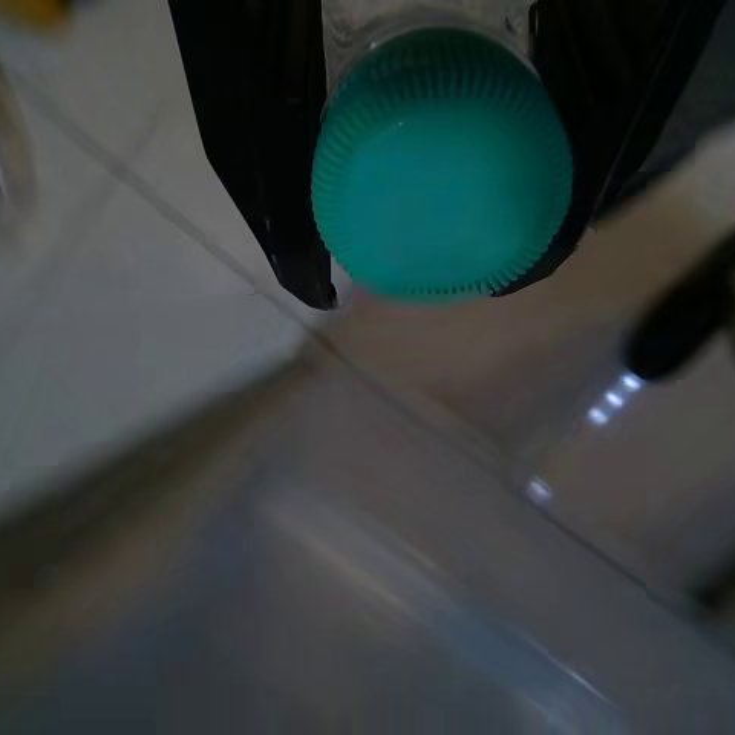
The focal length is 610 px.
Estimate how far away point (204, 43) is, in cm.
6.7
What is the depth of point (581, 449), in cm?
65.3
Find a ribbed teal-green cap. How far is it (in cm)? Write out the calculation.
Position in the image: (441, 179)
Edges: (314, 164), (571, 164)
Size in the image = 571 - 314 = 257 px
Physical size: about 2.9 cm
Distance from the camera = focal length * physical size / size in the image = 610 * 2.9 / 257 = 6.9 cm
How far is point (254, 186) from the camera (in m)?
0.077
